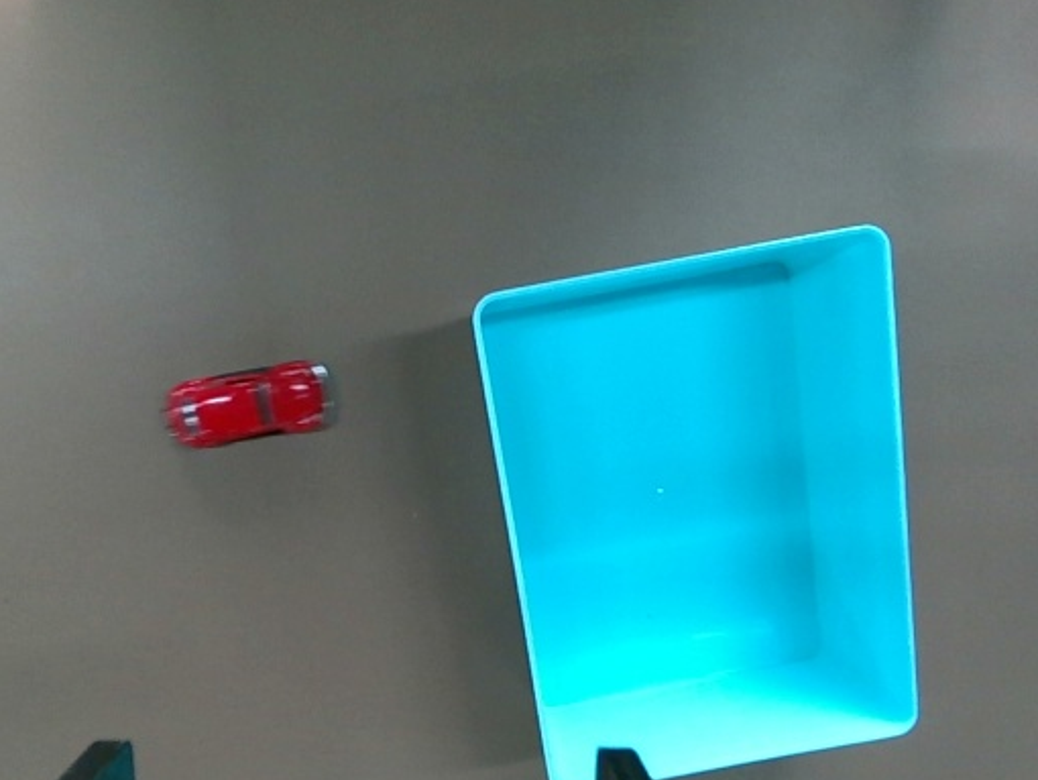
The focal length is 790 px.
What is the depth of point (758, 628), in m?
0.560
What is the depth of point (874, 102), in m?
0.493
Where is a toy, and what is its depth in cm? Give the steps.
Location: (249, 404)
Edges: (165, 418), (328, 392)
Size in pixels = sqrt((328 - 165)**2 + (418 - 392)**2) = 165 px
Real size ~ 10.1 cm
Depth = focal length * real size / size in pixels = 790 * 10.1 / 165 = 48.4 cm
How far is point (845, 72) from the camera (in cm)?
48.9
